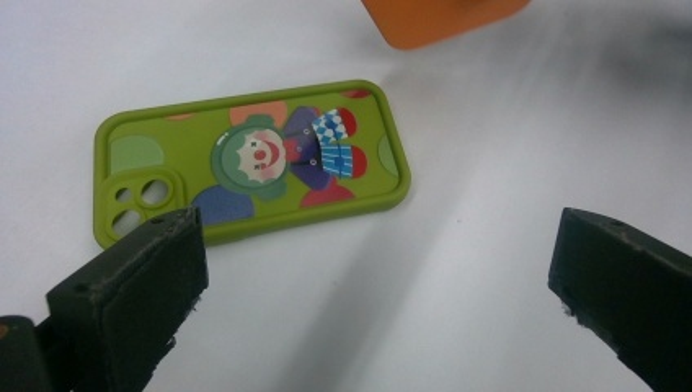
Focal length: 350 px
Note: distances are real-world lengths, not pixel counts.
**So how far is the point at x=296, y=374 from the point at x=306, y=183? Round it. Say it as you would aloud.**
Nine centimetres.

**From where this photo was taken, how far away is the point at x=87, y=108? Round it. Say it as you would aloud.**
Nineteen centimetres.

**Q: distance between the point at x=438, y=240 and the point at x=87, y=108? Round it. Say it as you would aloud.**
Twenty centimetres.

